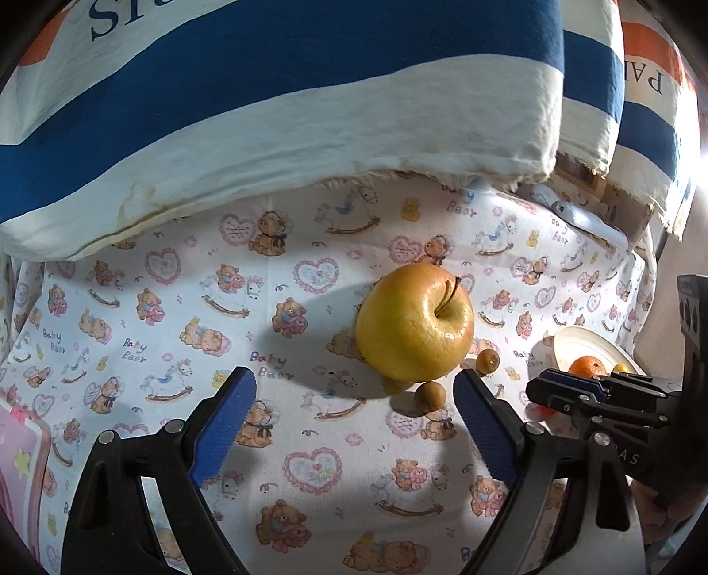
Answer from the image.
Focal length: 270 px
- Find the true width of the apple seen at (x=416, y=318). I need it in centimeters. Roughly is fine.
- Probably around 9cm.
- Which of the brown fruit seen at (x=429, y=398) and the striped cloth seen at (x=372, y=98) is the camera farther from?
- The brown fruit is the more distant one.
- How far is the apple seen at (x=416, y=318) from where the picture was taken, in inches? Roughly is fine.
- 7in.
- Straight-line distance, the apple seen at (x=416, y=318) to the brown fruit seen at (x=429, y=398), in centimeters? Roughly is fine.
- approx 6cm
